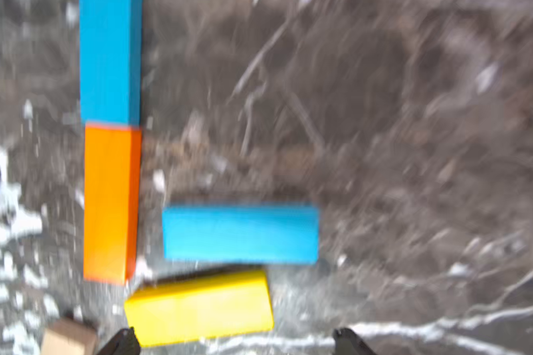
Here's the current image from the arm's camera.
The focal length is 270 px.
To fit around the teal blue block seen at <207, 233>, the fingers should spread 3.1 centimeters.
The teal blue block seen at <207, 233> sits 15.5 centimeters from the camera.
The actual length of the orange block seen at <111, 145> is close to 8.9 centimeters.
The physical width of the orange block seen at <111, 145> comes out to 3.1 centimeters.
